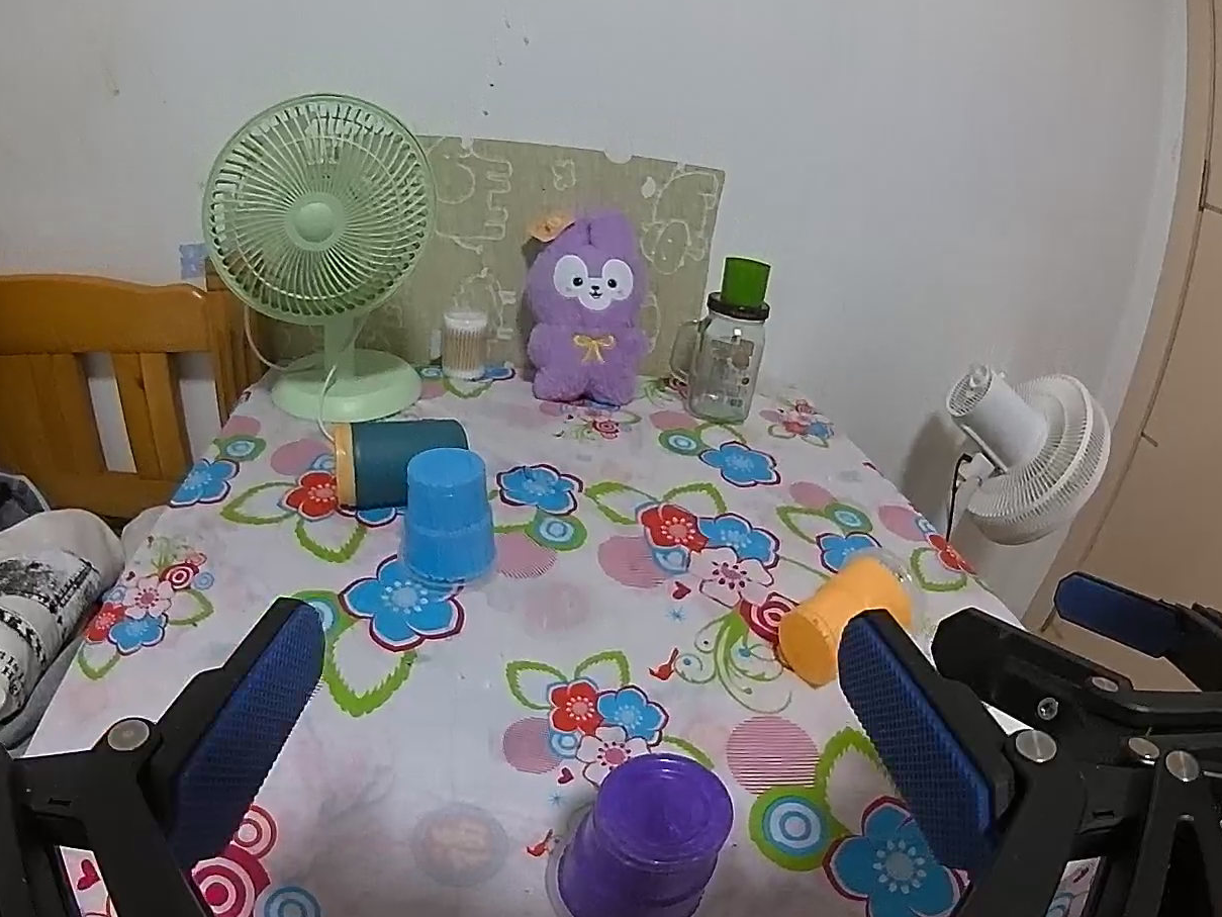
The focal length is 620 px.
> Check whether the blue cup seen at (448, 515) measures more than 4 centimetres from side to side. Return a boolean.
true
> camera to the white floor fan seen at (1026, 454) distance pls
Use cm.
76.0 centimetres
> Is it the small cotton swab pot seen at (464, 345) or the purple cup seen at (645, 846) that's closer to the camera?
the purple cup
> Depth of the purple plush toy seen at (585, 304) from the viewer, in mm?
689 millimetres
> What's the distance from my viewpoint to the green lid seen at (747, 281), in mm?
657 millimetres
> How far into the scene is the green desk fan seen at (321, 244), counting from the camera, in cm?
49.6 centimetres
